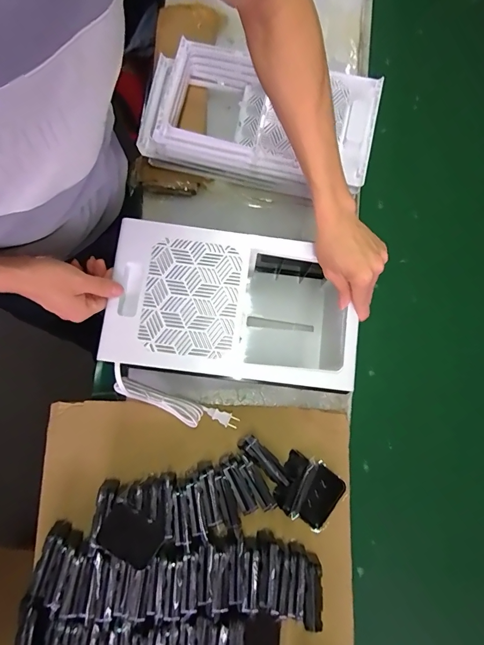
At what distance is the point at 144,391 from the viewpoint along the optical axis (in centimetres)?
57.0

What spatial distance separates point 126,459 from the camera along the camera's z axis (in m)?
0.591

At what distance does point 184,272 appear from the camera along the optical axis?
1.624 ft

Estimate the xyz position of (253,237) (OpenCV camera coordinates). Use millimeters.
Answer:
(15, -120, 502)

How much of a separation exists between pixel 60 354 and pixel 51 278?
1.374 meters

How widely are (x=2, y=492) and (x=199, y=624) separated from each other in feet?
3.522

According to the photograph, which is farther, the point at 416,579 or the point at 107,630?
the point at 416,579

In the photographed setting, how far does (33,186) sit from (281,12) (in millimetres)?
297

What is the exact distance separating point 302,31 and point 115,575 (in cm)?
71.3

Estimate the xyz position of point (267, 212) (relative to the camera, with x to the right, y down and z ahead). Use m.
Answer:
(0.049, -0.211, 0.684)

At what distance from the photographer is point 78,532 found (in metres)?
0.555

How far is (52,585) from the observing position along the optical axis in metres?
0.493

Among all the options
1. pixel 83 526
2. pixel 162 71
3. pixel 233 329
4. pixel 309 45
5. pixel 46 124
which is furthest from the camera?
pixel 162 71

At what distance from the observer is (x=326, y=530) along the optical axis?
0.567m

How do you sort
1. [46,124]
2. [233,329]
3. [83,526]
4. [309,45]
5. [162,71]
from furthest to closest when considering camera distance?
[162,71] > [83,526] > [233,329] > [309,45] > [46,124]

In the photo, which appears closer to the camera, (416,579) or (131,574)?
(131,574)

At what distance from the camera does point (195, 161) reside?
2.024 ft

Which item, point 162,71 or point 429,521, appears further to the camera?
point 162,71

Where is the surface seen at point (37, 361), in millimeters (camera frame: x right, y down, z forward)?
(-906, 175, 1581)

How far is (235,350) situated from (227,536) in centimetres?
28.0

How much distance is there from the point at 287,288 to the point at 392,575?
506 millimetres

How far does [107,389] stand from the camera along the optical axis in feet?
2.027

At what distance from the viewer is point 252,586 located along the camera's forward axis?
50.6cm
